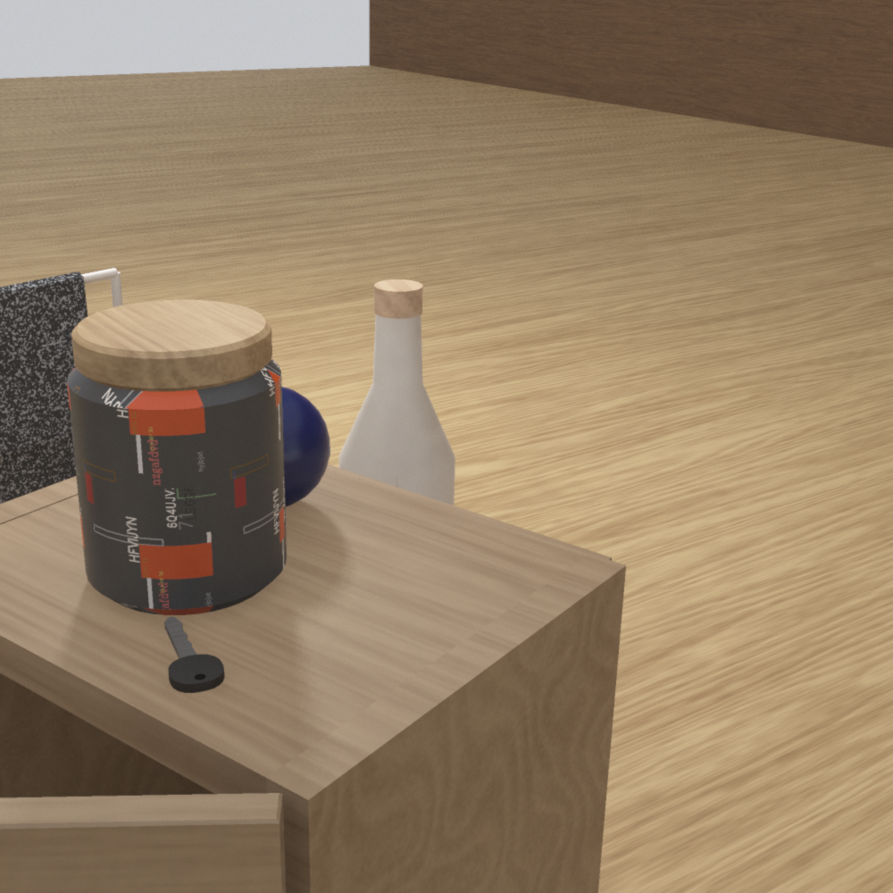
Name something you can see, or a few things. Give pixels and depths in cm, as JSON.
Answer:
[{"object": "jar", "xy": [179, 454], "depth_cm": 44.3}]

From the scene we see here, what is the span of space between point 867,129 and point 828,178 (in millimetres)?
695

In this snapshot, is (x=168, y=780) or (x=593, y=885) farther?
(x=168, y=780)

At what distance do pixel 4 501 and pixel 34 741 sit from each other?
32.2cm

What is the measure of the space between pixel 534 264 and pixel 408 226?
370 millimetres

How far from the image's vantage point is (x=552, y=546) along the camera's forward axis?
0.537 meters

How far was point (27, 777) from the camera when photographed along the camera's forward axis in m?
0.592

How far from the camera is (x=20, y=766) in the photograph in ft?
1.926

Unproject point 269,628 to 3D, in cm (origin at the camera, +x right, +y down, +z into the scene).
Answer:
(-6.7, 6.9, 46.7)

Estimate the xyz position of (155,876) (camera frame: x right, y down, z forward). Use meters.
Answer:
(-0.087, 0.129, 0.369)

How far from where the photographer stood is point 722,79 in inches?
157.35

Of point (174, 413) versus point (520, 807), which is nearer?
point (174, 413)

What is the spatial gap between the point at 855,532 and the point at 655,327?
0.676 meters

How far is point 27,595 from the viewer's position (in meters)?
0.486

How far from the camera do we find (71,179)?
108.92 inches

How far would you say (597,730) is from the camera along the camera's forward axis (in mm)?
538

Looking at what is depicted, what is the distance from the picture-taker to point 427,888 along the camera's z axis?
44.6 centimetres

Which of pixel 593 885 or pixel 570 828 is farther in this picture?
pixel 593 885
